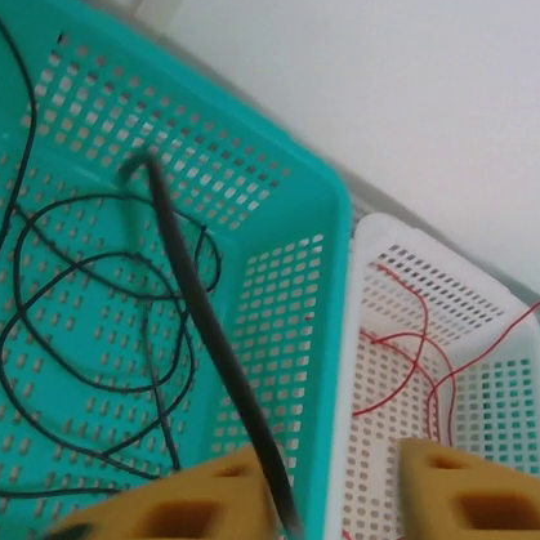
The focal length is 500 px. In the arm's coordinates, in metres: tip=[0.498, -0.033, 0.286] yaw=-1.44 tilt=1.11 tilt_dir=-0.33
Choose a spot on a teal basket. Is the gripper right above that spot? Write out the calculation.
Teal basket: pixel (112, 94)
Spot straight below the gripper: (11, 505)
Offset right in the image ≈ -0.019 m (measured parallel to the ground, though from here the point appears right of the landing spot)
Offset up in the image ≈ 0.236 m
Image right, in the arm's axes = (cos(yaw), sin(yaw)) = (cos(-1.44), sin(-1.44)) = (0.130, -0.991)
Image up, in the arm's axes = (-sin(yaw), cos(yaw)) = (0.991, 0.130)
Move = offset right * image right + offset up * image up = -0.019 * (0.130, -0.991) + 0.236 * (0.991, 0.130) = (0.231, 0.050) m
Goal = tip + move = (0.498, -0.033) + (0.231, 0.050) = (0.729, 0.017) m
Length of the move = sqrt(0.231^2 + 0.050^2) = 0.236 m
Lined up (within 0.02 m)? 0.236 >= 0.02, so no
